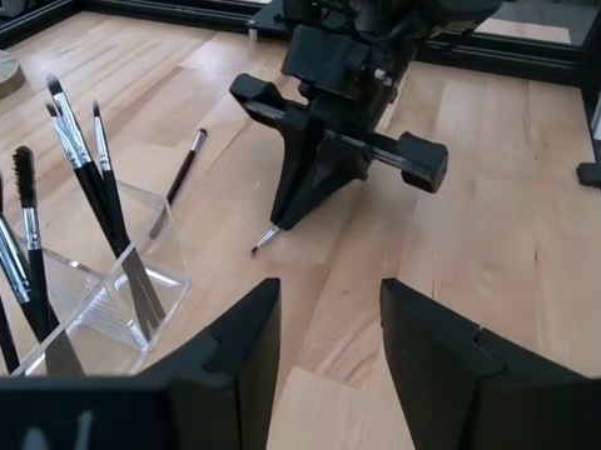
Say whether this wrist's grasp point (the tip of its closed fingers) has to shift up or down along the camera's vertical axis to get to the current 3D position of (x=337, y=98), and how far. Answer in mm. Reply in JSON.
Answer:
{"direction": "up", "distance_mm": 110}

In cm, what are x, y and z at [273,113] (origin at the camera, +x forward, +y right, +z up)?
(34.1, -2.3, 9.4)

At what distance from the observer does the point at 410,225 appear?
0.324 metres

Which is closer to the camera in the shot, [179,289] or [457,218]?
[179,289]

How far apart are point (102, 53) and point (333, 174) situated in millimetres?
412

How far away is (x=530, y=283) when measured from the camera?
28.7 cm

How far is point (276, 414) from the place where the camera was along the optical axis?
0.734ft

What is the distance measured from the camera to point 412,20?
10.20 inches

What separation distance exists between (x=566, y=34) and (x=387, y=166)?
1.424ft

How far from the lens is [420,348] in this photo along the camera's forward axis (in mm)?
79

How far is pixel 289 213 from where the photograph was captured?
0.315 meters

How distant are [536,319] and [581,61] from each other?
364 millimetres

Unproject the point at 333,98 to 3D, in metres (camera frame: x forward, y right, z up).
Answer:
(0.290, 0.024, 0.091)

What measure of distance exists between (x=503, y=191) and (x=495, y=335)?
0.318 metres

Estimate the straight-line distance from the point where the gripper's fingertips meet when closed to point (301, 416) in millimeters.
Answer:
143

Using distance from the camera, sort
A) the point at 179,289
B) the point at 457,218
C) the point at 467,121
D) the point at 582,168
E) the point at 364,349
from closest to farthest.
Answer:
the point at 364,349 → the point at 179,289 → the point at 457,218 → the point at 582,168 → the point at 467,121

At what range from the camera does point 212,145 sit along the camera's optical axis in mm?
395

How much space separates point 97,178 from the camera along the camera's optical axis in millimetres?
234

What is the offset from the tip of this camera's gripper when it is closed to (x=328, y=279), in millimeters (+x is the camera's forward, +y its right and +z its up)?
(178, 11, -18)

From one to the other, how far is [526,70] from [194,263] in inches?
17.88

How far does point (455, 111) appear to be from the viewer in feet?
1.445

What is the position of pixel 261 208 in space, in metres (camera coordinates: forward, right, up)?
(0.336, -0.033, 0.014)

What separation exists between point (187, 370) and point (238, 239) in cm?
25.4

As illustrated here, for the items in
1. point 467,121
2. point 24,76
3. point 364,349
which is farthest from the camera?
point 24,76

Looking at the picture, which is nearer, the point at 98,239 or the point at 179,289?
the point at 179,289

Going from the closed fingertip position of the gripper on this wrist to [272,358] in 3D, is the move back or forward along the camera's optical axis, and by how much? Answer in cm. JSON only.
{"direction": "back", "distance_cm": 2.1}
